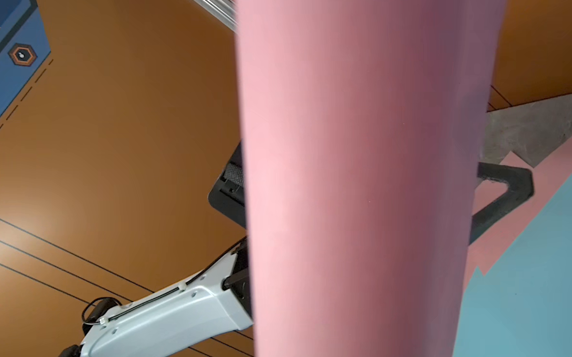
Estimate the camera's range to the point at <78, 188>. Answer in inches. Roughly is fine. About 31 in.
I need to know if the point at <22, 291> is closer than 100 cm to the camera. Yep.
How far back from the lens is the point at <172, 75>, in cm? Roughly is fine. About 83 cm.
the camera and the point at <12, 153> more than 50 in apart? Nope.
